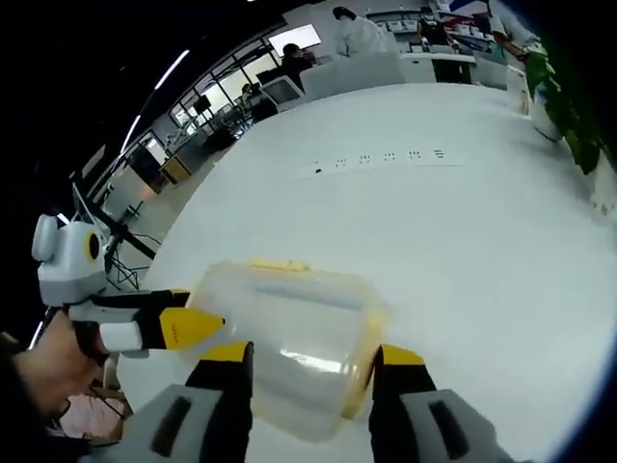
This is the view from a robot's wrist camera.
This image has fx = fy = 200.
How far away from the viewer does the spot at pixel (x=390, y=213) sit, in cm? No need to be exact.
24 centimetres.
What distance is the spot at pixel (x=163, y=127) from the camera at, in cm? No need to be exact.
383 centimetres.
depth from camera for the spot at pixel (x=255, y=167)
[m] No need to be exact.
0.50 metres.
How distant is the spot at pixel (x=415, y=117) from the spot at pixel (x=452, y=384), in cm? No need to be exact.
51 centimetres.
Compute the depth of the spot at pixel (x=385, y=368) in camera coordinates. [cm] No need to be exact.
8 centimetres.
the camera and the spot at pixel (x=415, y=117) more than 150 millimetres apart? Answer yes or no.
Yes.
